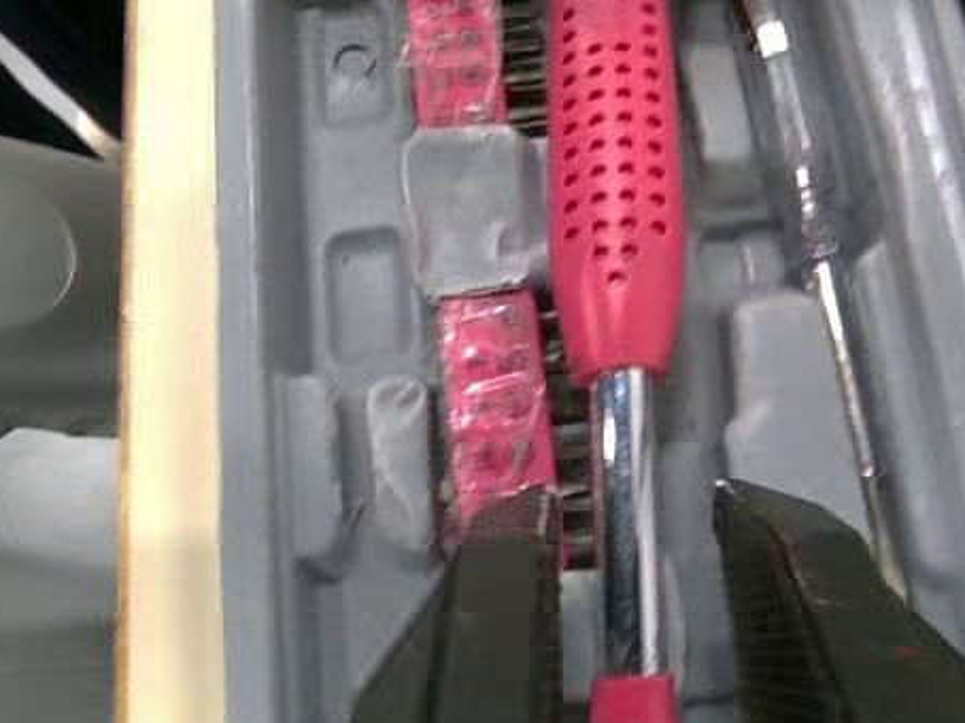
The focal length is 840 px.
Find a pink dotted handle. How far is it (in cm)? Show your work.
Location: (617, 220)
Edges: (551, 158), (678, 156)
Span in the image = sqrt((678 - 551)^2 + (158 - 156)^2) = 127 px
True span ≈ 2.1 cm
Distance = focal length * true span / span in the image = 840 * 2.1 / 127 = 13.9 cm
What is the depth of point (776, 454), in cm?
13.1
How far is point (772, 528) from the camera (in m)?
0.083
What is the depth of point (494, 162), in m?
0.145
